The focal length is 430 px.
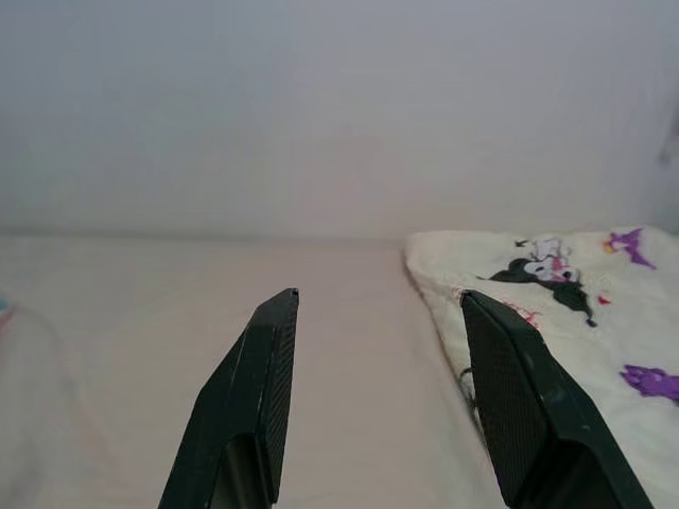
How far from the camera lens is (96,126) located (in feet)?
2.721

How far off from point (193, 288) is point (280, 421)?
75.7cm

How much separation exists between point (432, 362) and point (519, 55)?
2.012 feet

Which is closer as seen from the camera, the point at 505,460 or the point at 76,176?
the point at 505,460

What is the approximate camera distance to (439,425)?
1.863 ft

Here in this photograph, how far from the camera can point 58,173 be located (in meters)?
0.864

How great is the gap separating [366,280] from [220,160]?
381mm

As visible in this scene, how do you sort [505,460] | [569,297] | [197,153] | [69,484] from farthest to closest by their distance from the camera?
[197,153]
[569,297]
[69,484]
[505,460]

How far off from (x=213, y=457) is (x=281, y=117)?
839 millimetres

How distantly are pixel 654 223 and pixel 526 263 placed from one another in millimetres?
453

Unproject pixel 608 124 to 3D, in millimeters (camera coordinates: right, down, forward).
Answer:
(573, -266, 910)

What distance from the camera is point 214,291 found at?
791mm

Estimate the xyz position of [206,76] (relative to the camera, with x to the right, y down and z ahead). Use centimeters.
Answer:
(-24.8, -32.3, 80.5)

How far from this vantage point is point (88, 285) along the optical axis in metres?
0.782

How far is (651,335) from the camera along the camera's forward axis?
0.696 metres

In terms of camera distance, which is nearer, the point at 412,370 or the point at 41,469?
the point at 41,469

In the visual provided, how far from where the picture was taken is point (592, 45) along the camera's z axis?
0.841 metres

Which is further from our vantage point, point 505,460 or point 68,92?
point 68,92

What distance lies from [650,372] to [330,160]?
65.2 centimetres

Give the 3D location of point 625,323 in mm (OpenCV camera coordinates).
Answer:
(482, 125, 720)

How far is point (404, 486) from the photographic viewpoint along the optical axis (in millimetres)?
495

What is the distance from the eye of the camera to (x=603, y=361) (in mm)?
636

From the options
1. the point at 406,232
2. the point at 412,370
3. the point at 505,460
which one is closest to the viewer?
the point at 505,460
